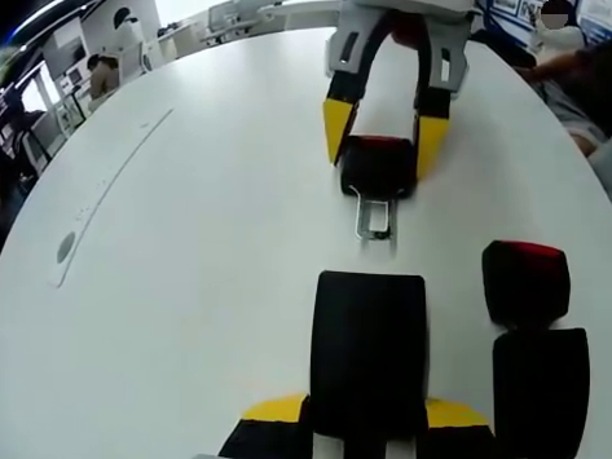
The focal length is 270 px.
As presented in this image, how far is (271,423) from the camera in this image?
0.243 feet

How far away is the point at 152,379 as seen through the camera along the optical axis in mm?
132

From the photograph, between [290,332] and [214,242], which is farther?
[214,242]

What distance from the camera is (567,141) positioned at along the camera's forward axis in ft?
0.698

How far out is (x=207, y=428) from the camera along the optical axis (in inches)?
4.42

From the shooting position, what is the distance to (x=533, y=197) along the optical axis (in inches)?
6.58

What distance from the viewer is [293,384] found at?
0.122 meters

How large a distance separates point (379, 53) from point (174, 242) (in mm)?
425

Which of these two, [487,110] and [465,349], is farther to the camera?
[487,110]

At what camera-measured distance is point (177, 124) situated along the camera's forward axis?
0.311 meters

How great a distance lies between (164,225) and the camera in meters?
0.201

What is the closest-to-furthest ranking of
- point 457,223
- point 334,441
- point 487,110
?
point 334,441
point 457,223
point 487,110

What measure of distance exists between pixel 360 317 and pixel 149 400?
0.140 metres

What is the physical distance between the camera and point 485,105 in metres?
0.256

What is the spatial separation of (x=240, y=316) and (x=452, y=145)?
217 mm

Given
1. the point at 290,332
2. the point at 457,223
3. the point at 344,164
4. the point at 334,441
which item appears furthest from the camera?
the point at 344,164

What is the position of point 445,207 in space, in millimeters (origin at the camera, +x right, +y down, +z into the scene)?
(95, -17, 171)

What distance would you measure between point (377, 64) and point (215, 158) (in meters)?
0.285

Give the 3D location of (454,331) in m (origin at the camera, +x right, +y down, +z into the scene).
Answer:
(0.078, 0.054, 0.122)

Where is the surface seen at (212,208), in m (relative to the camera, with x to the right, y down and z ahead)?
(-0.072, -0.017, 0.201)

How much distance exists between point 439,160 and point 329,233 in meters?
0.113

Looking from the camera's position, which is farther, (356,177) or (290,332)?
(356,177)

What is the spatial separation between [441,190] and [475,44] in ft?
1.907
